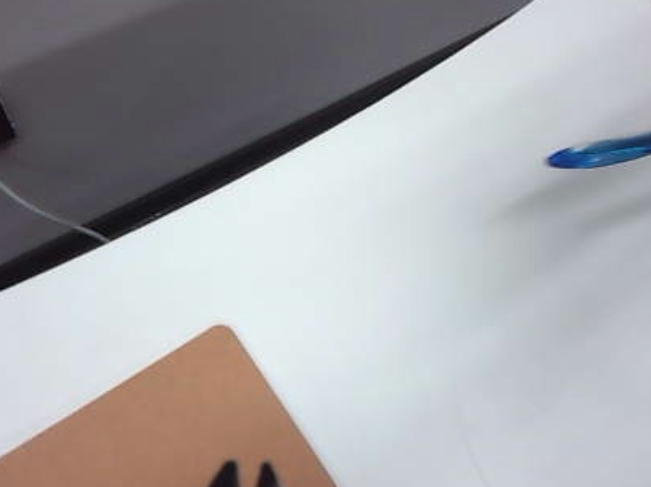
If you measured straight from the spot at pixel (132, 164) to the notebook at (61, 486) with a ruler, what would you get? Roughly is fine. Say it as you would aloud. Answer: seventy-two centimetres
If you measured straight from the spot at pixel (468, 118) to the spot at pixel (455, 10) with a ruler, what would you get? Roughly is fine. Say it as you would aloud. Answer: seventy-seven centimetres
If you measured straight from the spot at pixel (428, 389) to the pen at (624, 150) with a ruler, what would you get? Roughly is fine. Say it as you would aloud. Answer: fifteen centimetres
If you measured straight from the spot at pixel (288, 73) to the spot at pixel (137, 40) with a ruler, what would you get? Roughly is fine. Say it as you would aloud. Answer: twenty-seven centimetres
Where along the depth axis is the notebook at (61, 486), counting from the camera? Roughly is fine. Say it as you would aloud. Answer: thirty-three centimetres
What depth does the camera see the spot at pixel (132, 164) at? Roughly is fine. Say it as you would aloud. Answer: one hundred centimetres
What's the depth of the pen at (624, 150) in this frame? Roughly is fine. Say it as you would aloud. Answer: thirty-three centimetres
